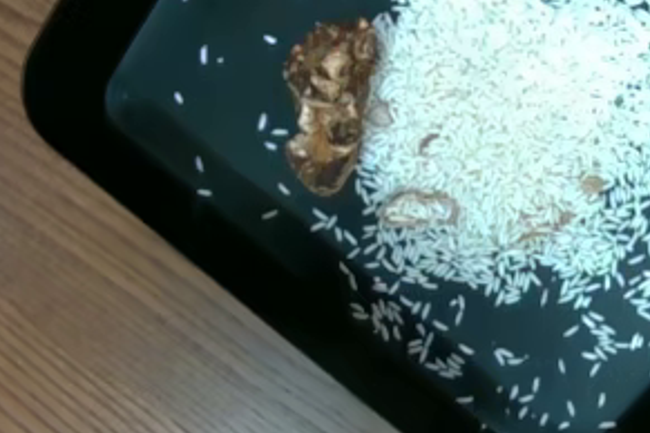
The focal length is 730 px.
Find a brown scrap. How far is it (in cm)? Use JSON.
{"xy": [329, 97], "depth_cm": 25.7}
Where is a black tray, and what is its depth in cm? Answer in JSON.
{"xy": [74, 74], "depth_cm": 27.9}
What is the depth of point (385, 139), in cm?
27.8
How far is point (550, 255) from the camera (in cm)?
27.7
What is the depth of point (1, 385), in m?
0.335
